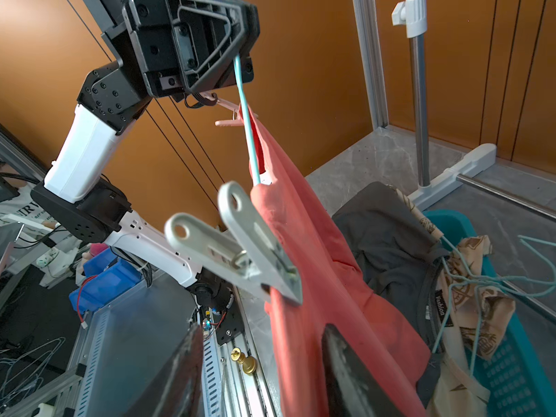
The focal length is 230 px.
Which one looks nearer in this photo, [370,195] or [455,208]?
[370,195]

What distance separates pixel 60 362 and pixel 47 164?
4.402 ft

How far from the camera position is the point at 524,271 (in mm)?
443

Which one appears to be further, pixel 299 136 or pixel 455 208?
pixel 299 136

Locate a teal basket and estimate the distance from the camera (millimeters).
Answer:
(513, 361), 310 millimeters

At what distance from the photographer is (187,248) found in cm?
7.3

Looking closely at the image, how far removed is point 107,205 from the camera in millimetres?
409

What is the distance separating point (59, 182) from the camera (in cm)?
34.3

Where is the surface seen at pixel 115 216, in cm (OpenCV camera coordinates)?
(-30.7, 1.4, 42.0)

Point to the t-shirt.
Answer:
(314, 270)

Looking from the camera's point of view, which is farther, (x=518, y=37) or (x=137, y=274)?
(x=137, y=274)

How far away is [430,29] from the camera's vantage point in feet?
1.98

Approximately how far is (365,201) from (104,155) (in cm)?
47.9

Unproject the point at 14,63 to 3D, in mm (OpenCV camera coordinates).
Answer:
(-594, -304, 477)

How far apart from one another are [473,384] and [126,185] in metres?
0.86

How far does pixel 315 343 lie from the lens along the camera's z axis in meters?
0.09

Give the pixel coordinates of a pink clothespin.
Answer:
[230,123]

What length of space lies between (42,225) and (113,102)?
562 mm

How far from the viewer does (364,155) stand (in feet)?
2.71

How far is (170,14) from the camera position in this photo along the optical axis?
17.2cm

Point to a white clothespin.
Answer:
(235, 249)
